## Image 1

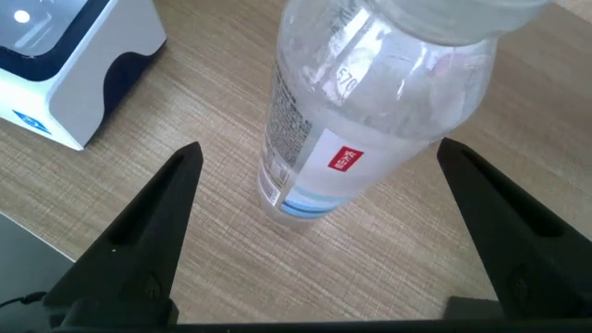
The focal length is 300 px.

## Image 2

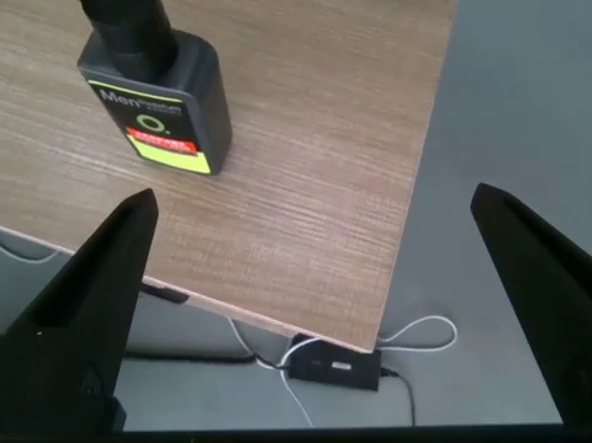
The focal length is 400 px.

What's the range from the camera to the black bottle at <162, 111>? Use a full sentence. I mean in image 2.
Relative to the camera, the black bottle at <162, 111> sits at a depth of 21.4 centimeters.
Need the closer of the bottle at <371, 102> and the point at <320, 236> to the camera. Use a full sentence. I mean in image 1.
In the comparison between the bottle at <371, 102> and the point at <320, 236>, the closer to the camera is the bottle at <371, 102>.
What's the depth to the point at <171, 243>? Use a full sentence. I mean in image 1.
Measured from the camera, the point at <171, 243> is 9.0 centimeters away.
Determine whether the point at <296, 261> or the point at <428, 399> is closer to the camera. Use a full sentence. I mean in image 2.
Weighing the point at <296, 261> against the point at <428, 399> for camera distance, the nearer is the point at <296, 261>.
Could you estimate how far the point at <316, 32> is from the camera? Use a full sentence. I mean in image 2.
The camera is separated from the point at <316, 32> by 33.1 centimeters.
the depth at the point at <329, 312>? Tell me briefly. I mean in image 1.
The point at <329, 312> sits 20.2 centimeters from the camera.
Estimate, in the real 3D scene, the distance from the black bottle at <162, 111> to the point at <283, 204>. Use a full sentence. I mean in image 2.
The estimated distance from the point at <283, 204> to the black bottle at <162, 111> is 10.7 centimeters.
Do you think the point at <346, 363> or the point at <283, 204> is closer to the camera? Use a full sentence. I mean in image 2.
For the point at <346, 363> versus the point at <283, 204>, closer to the camera is the point at <283, 204>.
